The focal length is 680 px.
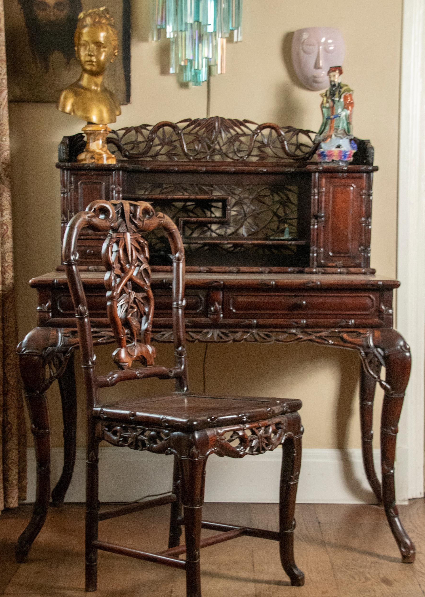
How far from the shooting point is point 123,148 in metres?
2.47

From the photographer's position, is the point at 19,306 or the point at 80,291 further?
the point at 19,306

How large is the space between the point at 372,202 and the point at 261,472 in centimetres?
110

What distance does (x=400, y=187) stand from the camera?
2.56 metres

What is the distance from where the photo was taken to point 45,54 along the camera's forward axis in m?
2.53

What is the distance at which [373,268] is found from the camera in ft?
7.75

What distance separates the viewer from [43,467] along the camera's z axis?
6.85 feet

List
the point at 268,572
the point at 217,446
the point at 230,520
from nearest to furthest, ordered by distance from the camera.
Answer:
the point at 217,446 → the point at 268,572 → the point at 230,520

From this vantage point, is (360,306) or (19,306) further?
(19,306)

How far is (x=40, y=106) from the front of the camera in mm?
2556

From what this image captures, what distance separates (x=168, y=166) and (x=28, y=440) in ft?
3.85

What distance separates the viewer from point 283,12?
2.54 meters

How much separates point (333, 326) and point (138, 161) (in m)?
0.97

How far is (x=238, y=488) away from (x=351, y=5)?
6.11 ft

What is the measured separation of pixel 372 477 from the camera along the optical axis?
250 cm

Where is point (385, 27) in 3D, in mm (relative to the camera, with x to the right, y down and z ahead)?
(641, -1006, 2530)

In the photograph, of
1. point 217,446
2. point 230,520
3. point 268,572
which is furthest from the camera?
point 230,520

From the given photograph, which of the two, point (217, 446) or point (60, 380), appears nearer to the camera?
point (217, 446)

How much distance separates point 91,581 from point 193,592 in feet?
1.12

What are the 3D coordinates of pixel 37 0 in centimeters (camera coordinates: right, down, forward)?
(-64, -109, 252)

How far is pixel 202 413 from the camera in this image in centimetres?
166

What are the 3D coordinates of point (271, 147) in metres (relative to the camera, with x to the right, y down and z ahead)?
(0.22, -0.56, 2.53)

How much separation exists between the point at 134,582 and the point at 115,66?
178cm
